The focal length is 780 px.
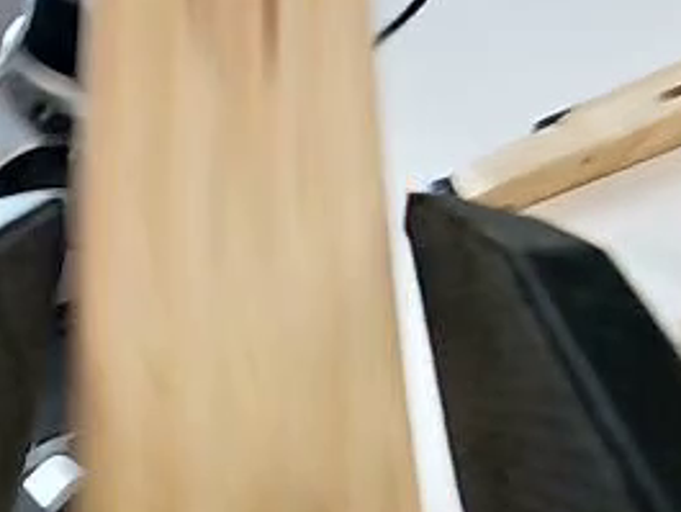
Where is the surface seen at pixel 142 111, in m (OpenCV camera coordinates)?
(-0.022, -0.016, 0.084)

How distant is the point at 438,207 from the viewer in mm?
100

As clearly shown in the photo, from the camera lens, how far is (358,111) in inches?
3.67

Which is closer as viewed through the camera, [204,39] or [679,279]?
[204,39]

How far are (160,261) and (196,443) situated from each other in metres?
0.020

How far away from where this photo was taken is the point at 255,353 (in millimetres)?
88

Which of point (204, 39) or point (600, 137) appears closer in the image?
point (204, 39)

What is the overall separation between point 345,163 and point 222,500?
4.0cm

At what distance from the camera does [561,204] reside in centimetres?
41.0

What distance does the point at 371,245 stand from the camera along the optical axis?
92 mm

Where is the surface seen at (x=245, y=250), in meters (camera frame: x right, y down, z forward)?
(-0.011, -0.001, 0.089)

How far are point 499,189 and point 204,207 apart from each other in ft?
1.103

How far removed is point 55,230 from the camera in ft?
0.312

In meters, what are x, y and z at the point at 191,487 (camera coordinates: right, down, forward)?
(-0.016, 0.025, 0.084)

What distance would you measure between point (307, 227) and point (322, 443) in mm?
24

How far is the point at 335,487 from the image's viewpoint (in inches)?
3.43

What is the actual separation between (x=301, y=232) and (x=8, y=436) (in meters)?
0.039

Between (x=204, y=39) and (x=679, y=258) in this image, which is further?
(x=679, y=258)

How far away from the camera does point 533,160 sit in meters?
0.412

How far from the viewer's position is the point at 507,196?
411 mm
